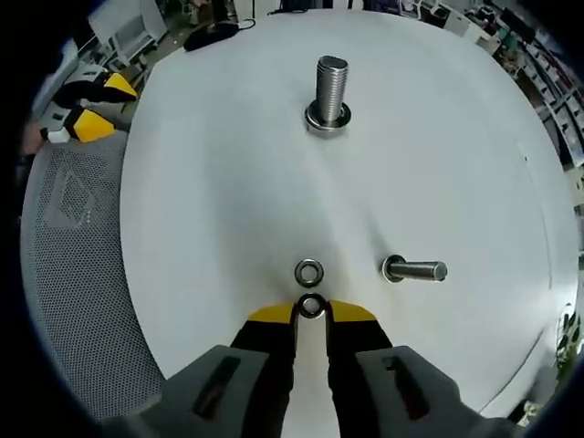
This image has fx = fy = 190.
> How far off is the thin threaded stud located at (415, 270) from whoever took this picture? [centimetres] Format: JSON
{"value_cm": 8.8}
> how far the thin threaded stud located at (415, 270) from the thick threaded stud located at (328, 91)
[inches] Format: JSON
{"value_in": 4.8}
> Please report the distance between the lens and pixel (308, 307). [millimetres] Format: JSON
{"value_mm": 124}
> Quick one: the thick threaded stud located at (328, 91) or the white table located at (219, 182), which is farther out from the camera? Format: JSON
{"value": "white table"}
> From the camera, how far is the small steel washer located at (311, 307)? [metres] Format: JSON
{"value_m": 0.124}
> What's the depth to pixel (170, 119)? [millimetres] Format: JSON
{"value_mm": 168}
